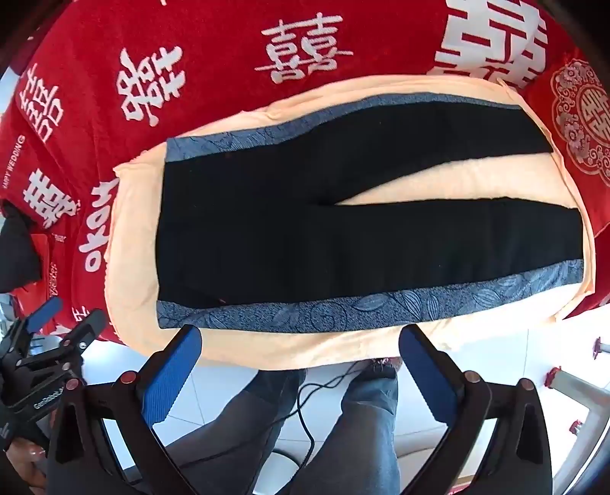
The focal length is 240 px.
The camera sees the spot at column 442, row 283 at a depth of 11 inches.
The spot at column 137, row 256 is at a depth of 16 inches.
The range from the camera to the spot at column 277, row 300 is 13 inches.
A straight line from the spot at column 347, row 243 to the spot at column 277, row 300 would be 5 inches long.
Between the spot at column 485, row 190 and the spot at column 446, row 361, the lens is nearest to the spot at column 446, row 361.
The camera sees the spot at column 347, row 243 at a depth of 11 inches.
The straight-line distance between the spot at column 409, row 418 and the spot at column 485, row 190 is 34 inches.
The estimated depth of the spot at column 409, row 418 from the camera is 27 inches.
